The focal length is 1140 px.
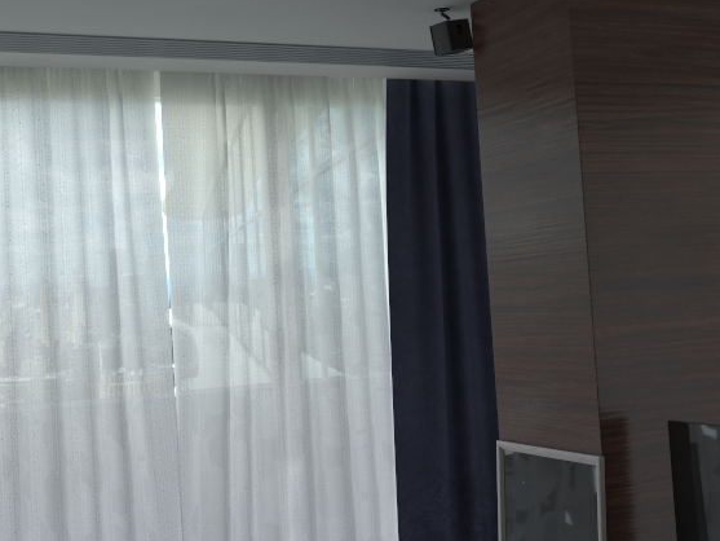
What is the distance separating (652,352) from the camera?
3.15 m

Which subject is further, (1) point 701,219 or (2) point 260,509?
(2) point 260,509

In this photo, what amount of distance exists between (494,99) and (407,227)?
4.44 feet

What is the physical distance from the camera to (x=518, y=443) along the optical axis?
340 cm

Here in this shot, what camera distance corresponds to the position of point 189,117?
172 inches

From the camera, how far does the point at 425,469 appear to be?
4.71m

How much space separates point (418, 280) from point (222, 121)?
106 centimetres

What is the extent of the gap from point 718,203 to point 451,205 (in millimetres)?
1664

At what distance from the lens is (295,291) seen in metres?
4.52

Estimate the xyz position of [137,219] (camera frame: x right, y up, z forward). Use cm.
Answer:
(-83, 19, 427)

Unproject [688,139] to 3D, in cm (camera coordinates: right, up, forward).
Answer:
(93, 37, 324)

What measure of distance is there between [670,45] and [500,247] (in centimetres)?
76

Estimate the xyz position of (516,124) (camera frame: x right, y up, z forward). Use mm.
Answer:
(459, 427, 3338)

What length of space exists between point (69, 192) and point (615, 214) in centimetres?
206

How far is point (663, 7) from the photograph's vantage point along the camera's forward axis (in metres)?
3.23

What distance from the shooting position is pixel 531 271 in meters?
3.30

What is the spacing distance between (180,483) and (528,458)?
1.68m

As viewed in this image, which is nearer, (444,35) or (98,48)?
(444,35)

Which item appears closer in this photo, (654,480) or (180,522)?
(654,480)

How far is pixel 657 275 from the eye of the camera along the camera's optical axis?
3.17 m

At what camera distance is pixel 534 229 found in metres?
3.28

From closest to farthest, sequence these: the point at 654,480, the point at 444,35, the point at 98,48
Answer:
1. the point at 654,480
2. the point at 444,35
3. the point at 98,48

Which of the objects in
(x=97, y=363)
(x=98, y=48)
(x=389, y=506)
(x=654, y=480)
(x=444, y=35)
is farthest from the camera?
(x=389, y=506)
